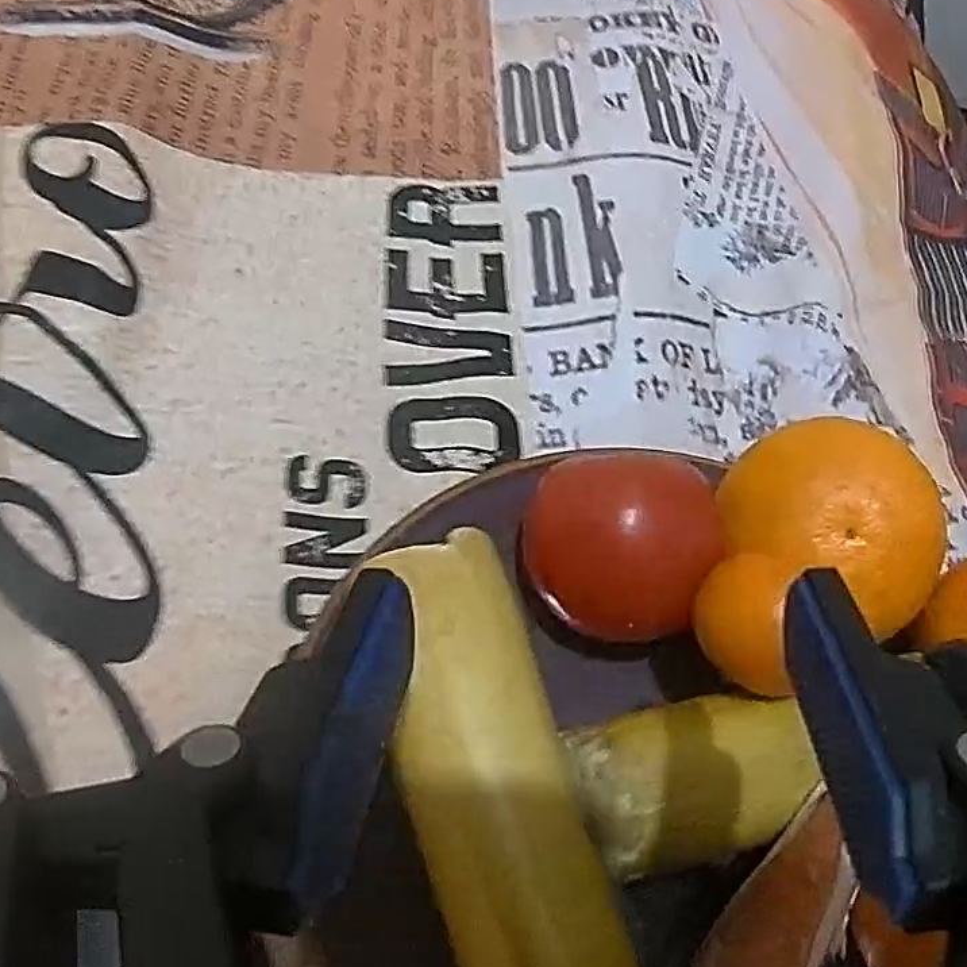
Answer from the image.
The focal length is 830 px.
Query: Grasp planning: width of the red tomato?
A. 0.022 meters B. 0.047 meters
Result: B
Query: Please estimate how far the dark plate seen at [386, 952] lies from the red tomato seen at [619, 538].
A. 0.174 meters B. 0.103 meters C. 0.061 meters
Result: B
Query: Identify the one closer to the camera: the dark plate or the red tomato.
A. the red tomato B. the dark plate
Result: B
